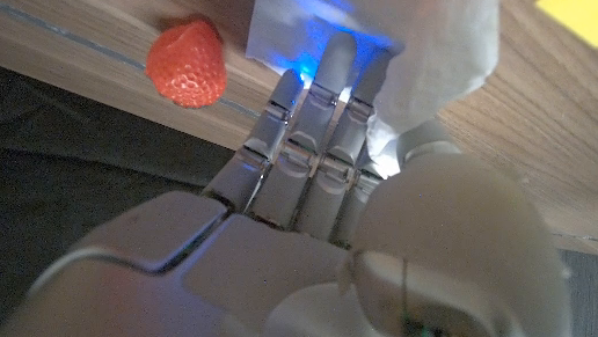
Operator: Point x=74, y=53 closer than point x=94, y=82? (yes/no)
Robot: yes
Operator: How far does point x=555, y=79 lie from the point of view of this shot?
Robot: 78mm
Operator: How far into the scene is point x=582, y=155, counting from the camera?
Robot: 112mm
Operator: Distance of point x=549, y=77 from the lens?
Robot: 78mm
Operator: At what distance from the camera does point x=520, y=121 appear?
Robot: 103mm
